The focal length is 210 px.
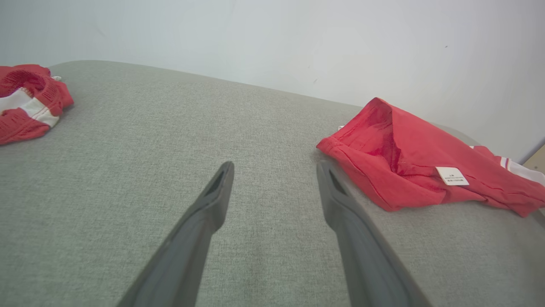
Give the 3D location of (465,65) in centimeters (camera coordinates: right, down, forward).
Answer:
(66.4, -33.7, 67.7)

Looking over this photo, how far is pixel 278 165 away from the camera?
24.5 centimetres

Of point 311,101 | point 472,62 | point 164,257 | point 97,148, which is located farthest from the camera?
point 472,62

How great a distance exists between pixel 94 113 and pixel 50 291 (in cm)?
20.1

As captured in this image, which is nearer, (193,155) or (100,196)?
(100,196)

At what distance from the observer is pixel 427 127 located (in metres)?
0.302

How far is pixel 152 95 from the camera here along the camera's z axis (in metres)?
0.305

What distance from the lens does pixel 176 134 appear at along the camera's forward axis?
9.69 inches

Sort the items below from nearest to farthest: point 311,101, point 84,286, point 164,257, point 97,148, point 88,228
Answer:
point 164,257
point 84,286
point 88,228
point 97,148
point 311,101

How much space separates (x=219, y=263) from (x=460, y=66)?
0.953 m

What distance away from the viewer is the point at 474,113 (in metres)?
0.804

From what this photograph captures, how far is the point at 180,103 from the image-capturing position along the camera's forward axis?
11.86 inches

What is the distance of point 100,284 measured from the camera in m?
0.135

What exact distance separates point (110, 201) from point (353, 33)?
0.680 meters

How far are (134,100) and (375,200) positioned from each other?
342 mm

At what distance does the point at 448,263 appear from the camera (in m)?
0.213

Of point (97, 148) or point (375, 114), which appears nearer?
point (97, 148)

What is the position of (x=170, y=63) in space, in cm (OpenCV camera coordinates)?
(-28.5, -27.8, 56.6)

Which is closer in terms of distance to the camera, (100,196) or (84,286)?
(84,286)

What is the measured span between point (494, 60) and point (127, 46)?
118.1 centimetres

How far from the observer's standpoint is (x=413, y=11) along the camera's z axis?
1.834 feet

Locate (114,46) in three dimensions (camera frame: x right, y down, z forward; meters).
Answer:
(-0.417, -0.308, 0.521)

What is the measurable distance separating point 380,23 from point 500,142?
2.983 ft
